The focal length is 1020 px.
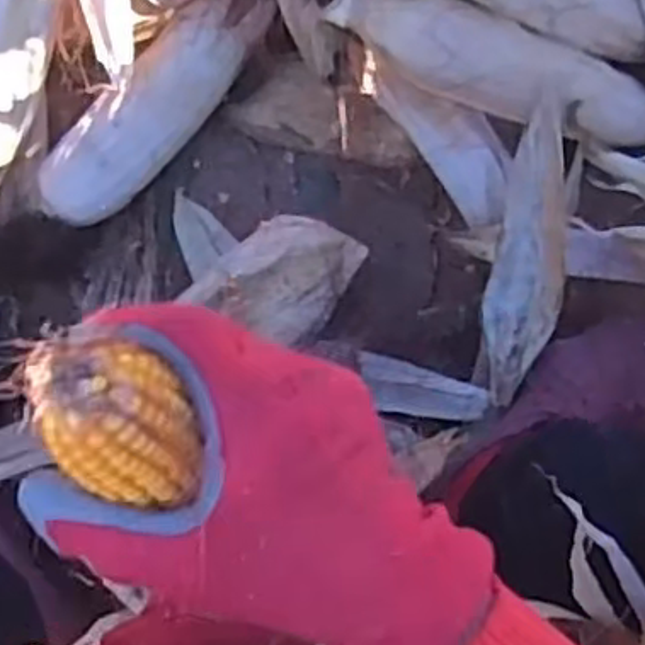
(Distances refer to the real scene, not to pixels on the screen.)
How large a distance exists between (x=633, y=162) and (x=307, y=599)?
1.523 feet

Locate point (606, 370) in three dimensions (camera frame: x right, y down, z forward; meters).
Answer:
(0.179, 0.030, 0.637)

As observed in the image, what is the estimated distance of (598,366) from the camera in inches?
25.06

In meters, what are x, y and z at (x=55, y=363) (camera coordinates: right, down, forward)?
(-0.073, 0.011, 0.286)

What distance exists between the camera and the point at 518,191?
660mm

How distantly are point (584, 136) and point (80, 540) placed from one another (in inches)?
18.40

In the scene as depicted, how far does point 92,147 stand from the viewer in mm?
653

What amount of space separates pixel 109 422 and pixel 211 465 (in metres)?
0.037

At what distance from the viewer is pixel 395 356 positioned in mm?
672

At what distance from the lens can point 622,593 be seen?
0.446m

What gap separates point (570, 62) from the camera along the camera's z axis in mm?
640

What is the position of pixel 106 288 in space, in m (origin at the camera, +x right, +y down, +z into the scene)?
(-0.140, -0.022, 0.676)

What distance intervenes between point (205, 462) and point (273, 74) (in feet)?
1.372

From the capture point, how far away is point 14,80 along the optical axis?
62.3 centimetres

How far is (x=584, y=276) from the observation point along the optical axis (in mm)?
685

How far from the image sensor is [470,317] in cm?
68.6
